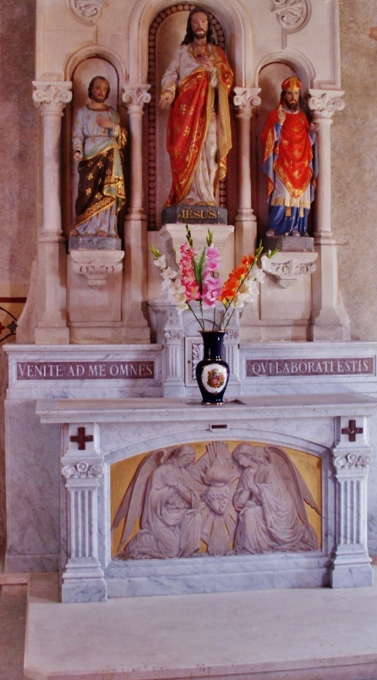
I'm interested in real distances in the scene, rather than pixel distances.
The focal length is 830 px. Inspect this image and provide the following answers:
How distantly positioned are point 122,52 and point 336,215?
5.73 feet

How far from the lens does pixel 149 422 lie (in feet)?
14.0

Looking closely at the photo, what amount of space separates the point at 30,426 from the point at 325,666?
2.10 meters

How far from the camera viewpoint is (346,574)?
176 inches

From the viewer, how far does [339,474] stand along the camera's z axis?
447cm

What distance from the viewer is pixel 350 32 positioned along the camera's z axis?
5.53 m

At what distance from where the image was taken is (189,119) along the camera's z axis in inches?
195

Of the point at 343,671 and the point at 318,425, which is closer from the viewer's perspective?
the point at 343,671

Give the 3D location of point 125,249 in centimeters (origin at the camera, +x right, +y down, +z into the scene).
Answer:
(-40, -57, 519)

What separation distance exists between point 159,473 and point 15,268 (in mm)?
1688

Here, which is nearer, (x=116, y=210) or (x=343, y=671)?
(x=343, y=671)

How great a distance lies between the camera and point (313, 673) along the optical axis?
3606mm

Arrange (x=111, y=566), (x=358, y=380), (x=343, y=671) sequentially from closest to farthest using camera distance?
(x=343, y=671) → (x=111, y=566) → (x=358, y=380)

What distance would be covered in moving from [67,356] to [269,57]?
7.59ft

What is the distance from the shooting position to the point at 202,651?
363 centimetres

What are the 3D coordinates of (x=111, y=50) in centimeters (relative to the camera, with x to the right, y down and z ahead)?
(-48, -181, 509)

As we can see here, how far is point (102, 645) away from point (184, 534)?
0.87 m

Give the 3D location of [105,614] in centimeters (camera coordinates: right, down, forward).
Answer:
(-40, 130, 404)

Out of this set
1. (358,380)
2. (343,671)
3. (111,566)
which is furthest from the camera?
(358,380)

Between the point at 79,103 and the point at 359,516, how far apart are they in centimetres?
298

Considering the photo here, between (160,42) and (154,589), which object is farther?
(160,42)

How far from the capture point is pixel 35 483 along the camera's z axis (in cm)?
483

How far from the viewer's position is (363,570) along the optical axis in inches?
177
